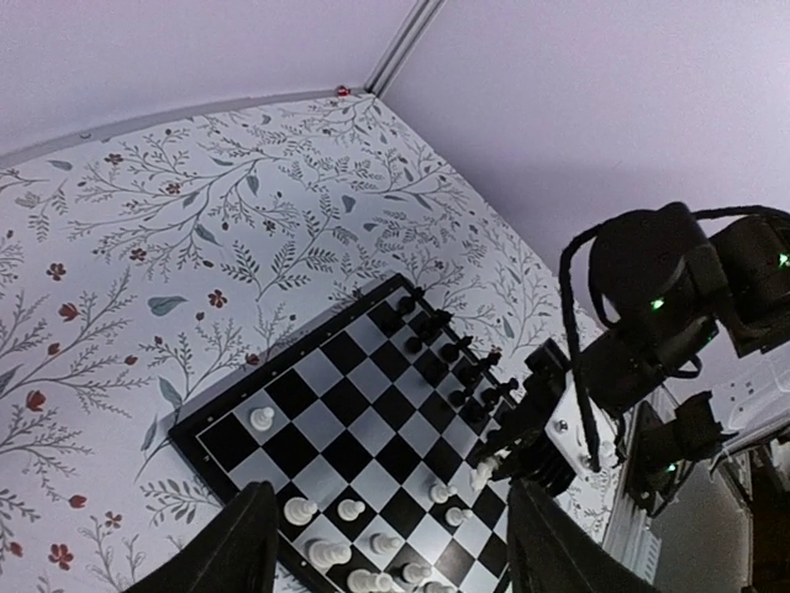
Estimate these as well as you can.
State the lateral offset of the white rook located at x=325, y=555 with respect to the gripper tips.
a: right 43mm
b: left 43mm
b
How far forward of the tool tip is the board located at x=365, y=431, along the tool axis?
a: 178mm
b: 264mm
a
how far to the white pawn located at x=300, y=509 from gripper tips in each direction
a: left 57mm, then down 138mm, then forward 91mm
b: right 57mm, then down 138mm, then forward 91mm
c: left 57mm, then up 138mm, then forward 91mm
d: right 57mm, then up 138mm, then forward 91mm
a
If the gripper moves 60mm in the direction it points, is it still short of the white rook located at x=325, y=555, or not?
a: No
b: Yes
b
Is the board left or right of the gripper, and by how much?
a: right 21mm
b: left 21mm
b
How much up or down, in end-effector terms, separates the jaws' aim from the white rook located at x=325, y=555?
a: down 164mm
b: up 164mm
a
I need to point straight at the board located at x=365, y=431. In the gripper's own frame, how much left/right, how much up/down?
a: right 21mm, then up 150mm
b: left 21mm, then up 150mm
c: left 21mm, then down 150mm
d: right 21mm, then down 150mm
c
